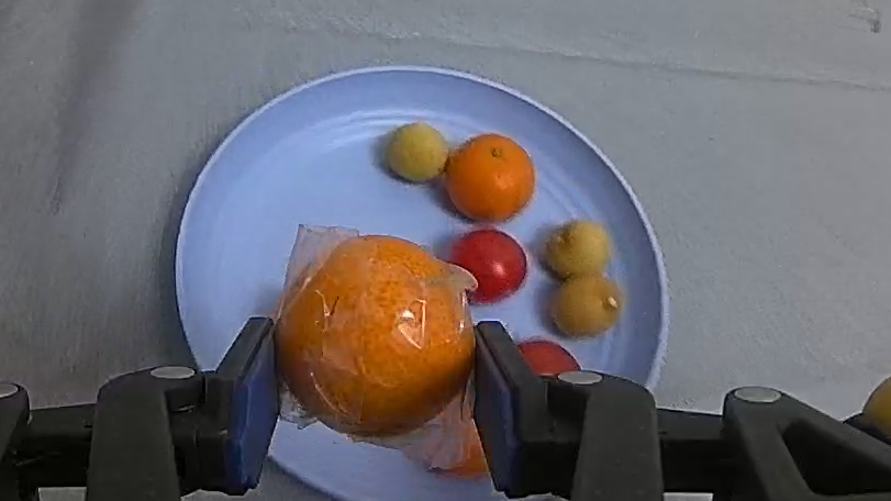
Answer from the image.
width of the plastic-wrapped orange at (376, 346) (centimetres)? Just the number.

3.3

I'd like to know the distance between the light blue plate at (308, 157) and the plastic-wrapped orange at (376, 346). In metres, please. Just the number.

0.231

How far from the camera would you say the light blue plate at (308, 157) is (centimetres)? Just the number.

35.4

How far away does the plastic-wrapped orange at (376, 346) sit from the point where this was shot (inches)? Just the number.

5.0

